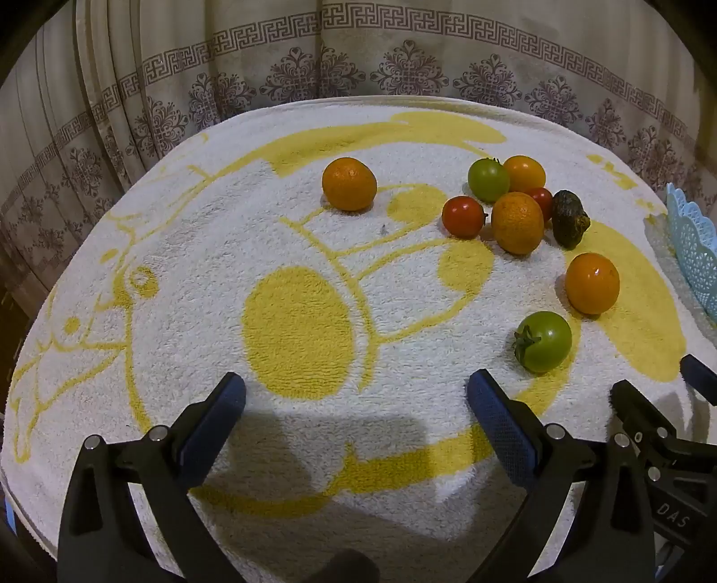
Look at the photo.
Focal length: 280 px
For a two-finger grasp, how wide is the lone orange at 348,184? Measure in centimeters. Roughly 4 centimeters
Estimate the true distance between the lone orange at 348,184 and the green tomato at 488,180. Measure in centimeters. Roughly 10 centimeters
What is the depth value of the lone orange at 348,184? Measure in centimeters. Roughly 16 centimeters
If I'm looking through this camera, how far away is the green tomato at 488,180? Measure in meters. Roughly 0.17 meters
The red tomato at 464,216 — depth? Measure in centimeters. Roughly 15 centimeters
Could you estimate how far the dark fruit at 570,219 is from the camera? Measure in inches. Roughly 5 inches
